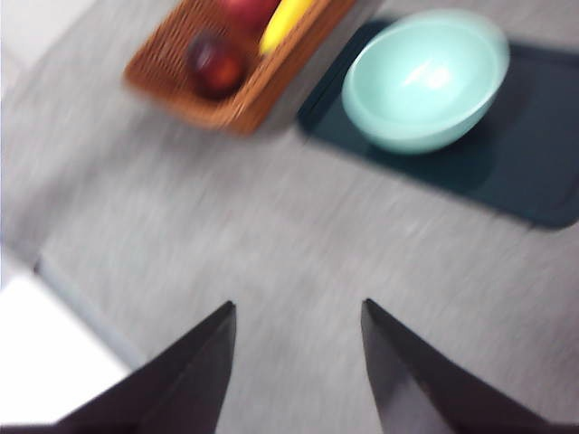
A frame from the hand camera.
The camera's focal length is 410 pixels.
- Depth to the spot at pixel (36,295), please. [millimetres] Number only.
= 446
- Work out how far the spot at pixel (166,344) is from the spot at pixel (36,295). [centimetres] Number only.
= 19.0
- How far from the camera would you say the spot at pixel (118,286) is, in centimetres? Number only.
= 41.1
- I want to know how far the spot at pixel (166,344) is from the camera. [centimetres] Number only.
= 36.2
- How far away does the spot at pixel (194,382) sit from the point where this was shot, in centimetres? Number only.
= 8.7
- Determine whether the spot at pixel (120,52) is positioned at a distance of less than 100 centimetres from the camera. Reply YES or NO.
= YES.
